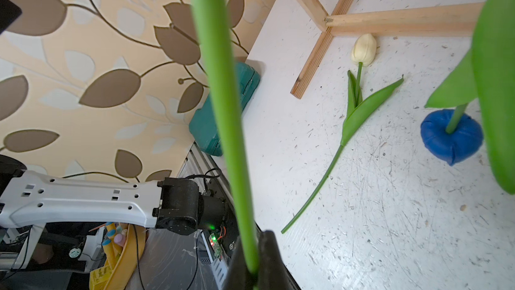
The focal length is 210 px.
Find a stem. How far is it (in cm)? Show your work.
Location: (341, 148)
Endpoints: (286, 231), (344, 146)
Size in the image = sqrt((344 - 286)^2 + (231 - 146)^2) = 103 px
Physical size: about 15.6 cm
Distance from the camera = focal length * physical size / size in the image = 210 * 15.6 / 103 = 31.8 cm
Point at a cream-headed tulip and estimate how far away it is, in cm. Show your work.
Location: (363, 52)
Endpoints: (354, 45), (375, 53)
Size in the image = sqrt((375 - 354)^2 + (53 - 45)^2) = 22 px
Physical size: about 3.2 cm
Distance from the camera = focal length * physical size / size in the image = 210 * 3.2 / 22 = 30.5 cm
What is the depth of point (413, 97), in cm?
26.2
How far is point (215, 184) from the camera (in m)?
0.512
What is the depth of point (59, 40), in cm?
46.0
